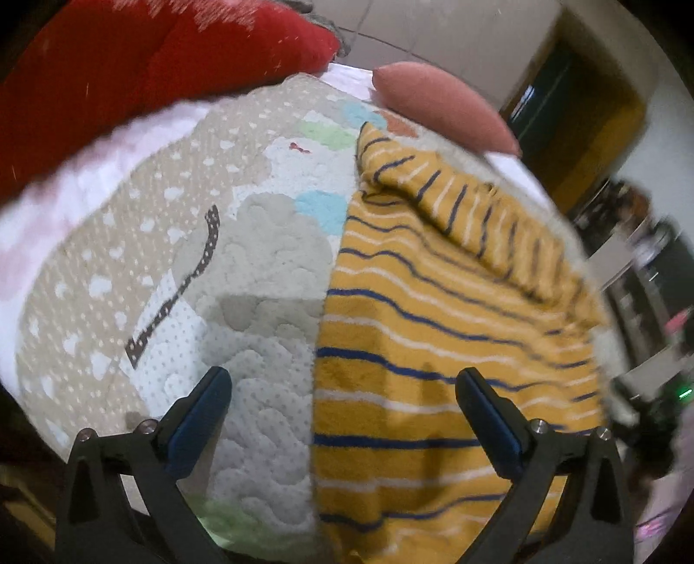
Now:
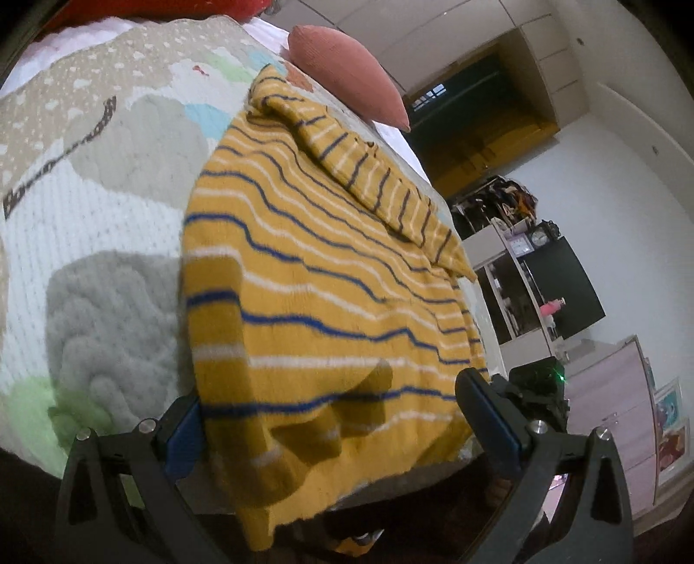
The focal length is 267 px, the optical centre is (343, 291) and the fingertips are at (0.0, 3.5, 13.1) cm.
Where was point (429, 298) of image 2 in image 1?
[562, 362]
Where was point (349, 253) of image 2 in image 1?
[486, 345]
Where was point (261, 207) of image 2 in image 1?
[395, 322]
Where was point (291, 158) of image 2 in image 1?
[418, 244]
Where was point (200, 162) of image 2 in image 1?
[326, 272]
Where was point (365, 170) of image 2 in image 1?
[492, 228]
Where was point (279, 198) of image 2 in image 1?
[413, 301]
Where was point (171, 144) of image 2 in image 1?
[292, 255]
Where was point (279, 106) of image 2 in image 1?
[393, 181]
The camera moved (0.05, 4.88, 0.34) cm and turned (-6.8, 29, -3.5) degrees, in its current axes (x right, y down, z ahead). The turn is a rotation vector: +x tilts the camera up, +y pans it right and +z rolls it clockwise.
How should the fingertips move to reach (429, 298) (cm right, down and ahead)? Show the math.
Match in image 1: (562, 362)
Lens distortion: too large to triangulate
Depth ≈ 28.8 cm
Right of the camera ≈ 9.6 cm
Down from the camera ≈ 0.8 cm
From the fingertips = (right, down, depth) - fingertips = (9.6, 0.8, 28.8) - (0.0, 3.5, 13.1) = (9.6, -2.7, 15.7) cm
Is that point where the fingertips would close? no
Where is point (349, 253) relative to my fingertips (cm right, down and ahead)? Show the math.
Match in image 1: (486, 345)
Lens distortion: too large to triangulate
Depth ≈ 20.2 cm
Right of the camera = (x - centre x) · depth / focal length = (349 - 343) · 20.2 / 267 = 0.5 cm
Down from the camera = (y - centre y) · depth / focal length = (253 - 291) · 20.2 / 267 = -2.9 cm
From the fingertips = (right, down, depth) - fingertips = (0.5, -2.9, 20.2) - (0.0, 3.5, 13.1) = (0.5, -6.4, 7.1) cm
Is that point where the fingertips would close? no
